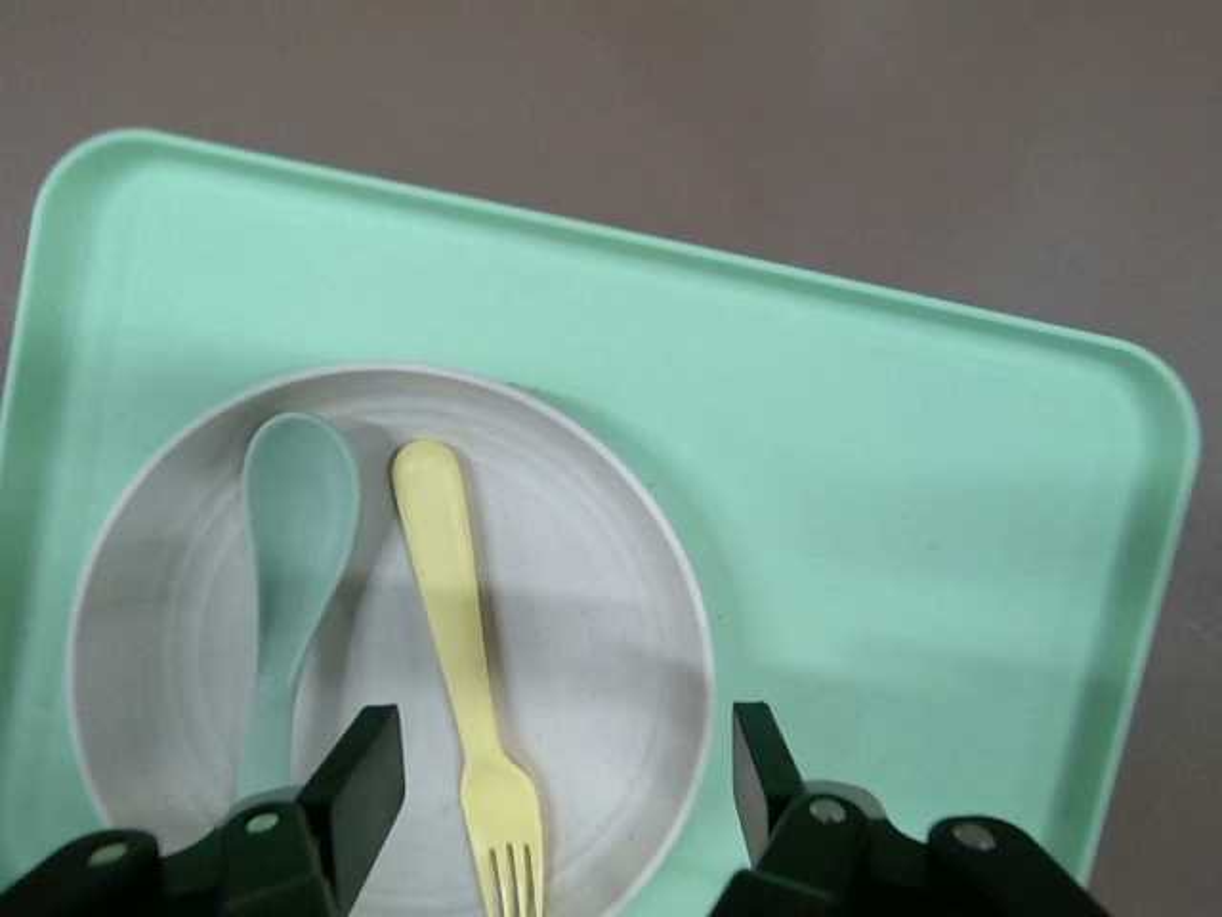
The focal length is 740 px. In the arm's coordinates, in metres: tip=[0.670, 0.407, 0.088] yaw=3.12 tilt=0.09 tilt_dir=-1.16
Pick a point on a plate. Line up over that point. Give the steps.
Plate: at (592, 629)
Where the gripper would land: (590, 631)
Error right in the picture ~ 0.001 m
Error up in the picture ~ 0.000 m
Picture right, in the arm's axes = (cos(yaw), sin(yaw)) = (cos(3.12), sin(3.12)) = (-1.000, 0.022)
Picture up, in the arm's axes = (-sin(yaw), cos(yaw)) = (-0.022, -1.000)
Move = error right * picture right + error up * picture up = 0.001 * (-1.000, 0.022) + 0.000 * (-0.022, -1.000) = (-0.001, 0.000) m
New position = tip + move = (0.670, 0.407) + (-0.001, 0.000) = (0.669, 0.407) m
Length of the move = sqrt((-0.001)**2 + 0.000**2) = 0.001 m
Already lined up (within 0.02 m)? 0.001 < 0.02, so yes
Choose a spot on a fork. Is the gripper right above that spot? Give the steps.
Fork: at (474, 669)
Where the gripper would land: (590, 631)
Error right in the picture ~ -0.038 m
Error up in the picture ~ -0.011 m
Picture right, in the arm's axes = (cos(yaw), sin(yaw)) = (cos(3.12), sin(3.12)) = (-1.000, 0.022)
Picture up, in the arm's axes = (-sin(yaw), cos(yaw)) = (-0.022, -1.000)
Move = error right * picture right + error up * picture up = -0.038 * (-1.000, 0.022) + (-0.011) * (-0.022, -1.000) = (0.038, 0.010) m
New position = tip + move = (0.670, 0.407) + (0.038, 0.010) = (0.708, 0.417) m
Length of the move = sqrt(0.038**2 + 0.010**2) = 0.039 m
Lined up (within 0.02 m)? 0.039 >= 0.02, so no
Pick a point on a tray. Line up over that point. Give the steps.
Tray: at (862, 499)
Where the gripper would land: (590, 631)
Error right in the picture ~ 0.090 m
Error up in the picture ~ 0.042 m
Picture right, in the arm's axes = (cos(yaw), sin(yaw)) = (cos(3.12), sin(3.12)) = (-1.000, 0.022)
Picture up, in the arm's axes = (-sin(yaw), cos(yaw)) = (-0.022, -1.000)
Move = error right * picture right + error up * picture up = 0.090 * (-1.000, 0.022) + 0.042 * (-0.022, -1.000) = (-0.091, -0.040) m
New position = tip + move = (0.670, 0.407) + (-0.091, -0.040) = (0.579, 0.367) m
Length of the move = sqrt((-0.091)**2 + (-0.040)**2) = 0.099 m
Already lined up (within 0.02 m)? 0.099 >= 0.02, so no
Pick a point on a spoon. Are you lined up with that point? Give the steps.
Spoon: at (291, 556)
Where the gripper would land: (590, 631)
Error right in the picture ~ -0.093 m
Error up in the picture ~ 0.028 m
Picture right, in the arm's axes = (cos(yaw), sin(yaw)) = (cos(3.12), sin(3.12)) = (-1.000, 0.022)
Picture up, in the arm's axes = (-sin(yaw), cos(yaw)) = (-0.022, -1.000)
Move = error right * picture right + error up * picture up = -0.093 * (-1.000, 0.022) + 0.028 * (-0.022, -1.000) = (0.092, -0.030) m
New position = tip + move = (0.670, 0.407) + (0.092, -0.030) = (0.762, 0.377) m
Length of the move = sqrt(0.092**2 + (-0.030)**2) = 0.097 m
Lined up (within 0.02 m)? 0.097 >= 0.02, so no
